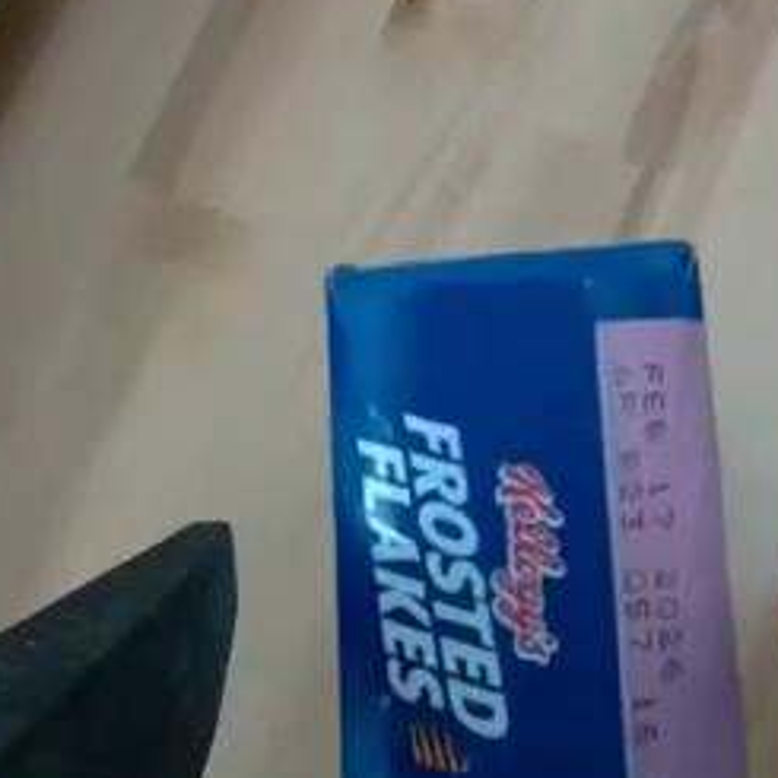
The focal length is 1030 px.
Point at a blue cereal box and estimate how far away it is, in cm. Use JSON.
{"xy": [538, 684], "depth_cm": 9.8}
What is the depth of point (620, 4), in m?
0.242
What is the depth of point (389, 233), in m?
0.240
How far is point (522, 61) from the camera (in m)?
0.243
